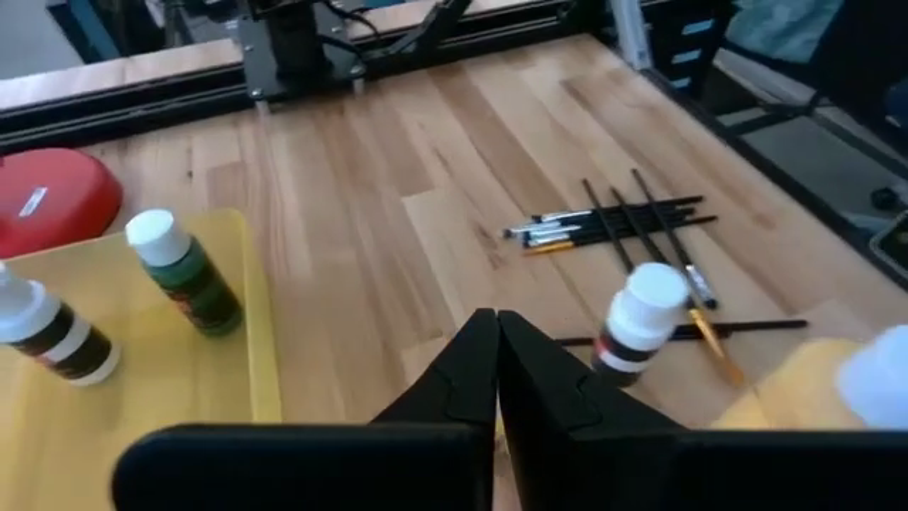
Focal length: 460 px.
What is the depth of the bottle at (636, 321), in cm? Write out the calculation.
True size ≈ 3.3 cm
Opposite edges: (610, 307), (668, 340)
Apparent size = √((668 - 610)² + (340 - 307)²) = 67 px
Distance = focal length × true size / apparent size = 460 × 3.3 / 67 = 22.7 cm
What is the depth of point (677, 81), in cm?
70.6
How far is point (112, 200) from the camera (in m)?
0.407
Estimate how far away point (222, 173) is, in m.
0.440
